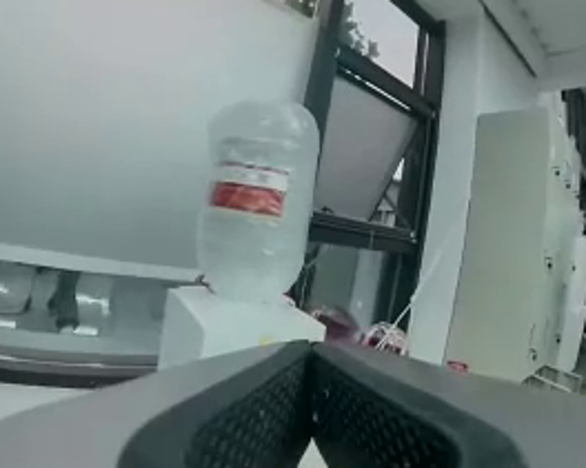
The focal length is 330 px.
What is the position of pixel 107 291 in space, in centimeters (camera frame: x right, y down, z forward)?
(-58.5, 19.5, 100.8)

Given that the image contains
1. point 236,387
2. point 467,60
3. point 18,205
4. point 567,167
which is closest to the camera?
point 236,387

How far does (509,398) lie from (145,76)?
1.155 meters

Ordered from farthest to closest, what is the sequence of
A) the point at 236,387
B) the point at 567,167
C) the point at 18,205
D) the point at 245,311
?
the point at 567,167
the point at 18,205
the point at 245,311
the point at 236,387

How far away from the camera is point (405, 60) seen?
5.328ft

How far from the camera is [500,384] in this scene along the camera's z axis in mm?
75

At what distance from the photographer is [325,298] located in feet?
5.407

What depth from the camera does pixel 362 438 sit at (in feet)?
0.282

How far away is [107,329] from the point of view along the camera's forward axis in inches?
39.94

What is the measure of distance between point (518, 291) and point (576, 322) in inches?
31.71

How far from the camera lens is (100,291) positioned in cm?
99.8

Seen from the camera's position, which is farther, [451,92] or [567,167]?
[451,92]

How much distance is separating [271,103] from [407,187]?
1234 mm

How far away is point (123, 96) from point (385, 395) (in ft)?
3.644

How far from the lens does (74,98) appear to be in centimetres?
85.1

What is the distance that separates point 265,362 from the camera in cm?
10.3

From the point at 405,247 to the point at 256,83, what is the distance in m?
1.069

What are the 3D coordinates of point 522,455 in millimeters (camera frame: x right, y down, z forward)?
(42, 43, 51)

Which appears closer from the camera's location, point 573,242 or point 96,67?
point 96,67

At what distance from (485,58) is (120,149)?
1.870 m

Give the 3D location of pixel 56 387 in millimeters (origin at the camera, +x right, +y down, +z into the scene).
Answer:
(-636, 434, 796)

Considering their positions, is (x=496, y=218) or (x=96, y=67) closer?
(x=96, y=67)

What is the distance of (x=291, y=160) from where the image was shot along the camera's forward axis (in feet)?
2.238
